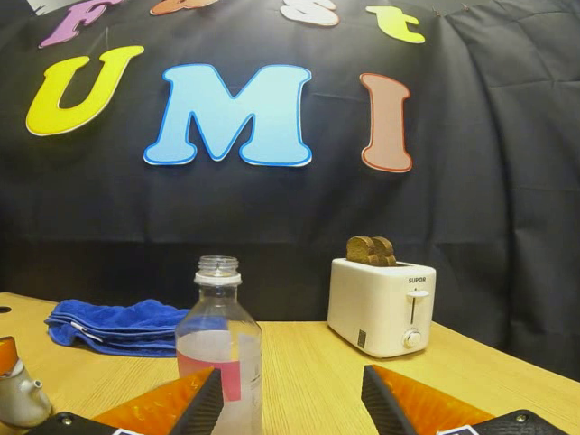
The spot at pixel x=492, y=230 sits 60.7cm from the camera.
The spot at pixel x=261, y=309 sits 56.8cm from the camera.
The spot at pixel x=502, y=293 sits 55.6cm from the camera.
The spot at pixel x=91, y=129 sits 54.8cm from the camera.
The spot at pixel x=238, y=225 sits 57.0cm from the camera.
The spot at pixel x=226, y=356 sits 14.7cm from the camera.
